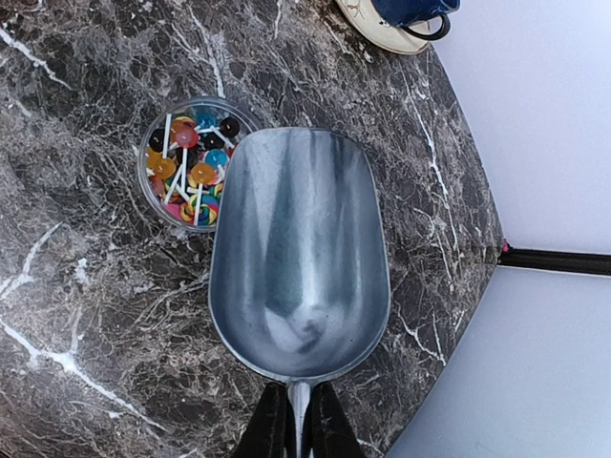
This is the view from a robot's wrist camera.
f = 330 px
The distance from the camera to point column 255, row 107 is 266 mm.
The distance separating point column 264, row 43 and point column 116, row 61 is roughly 135 mm.
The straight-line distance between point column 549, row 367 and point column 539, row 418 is 93 mm.
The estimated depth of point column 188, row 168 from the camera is 198 mm.
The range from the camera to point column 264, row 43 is 268 mm.
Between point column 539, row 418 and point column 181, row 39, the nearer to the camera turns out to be point column 181, row 39.
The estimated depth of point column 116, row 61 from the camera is 198 mm.
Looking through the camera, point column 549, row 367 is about 397 mm away.
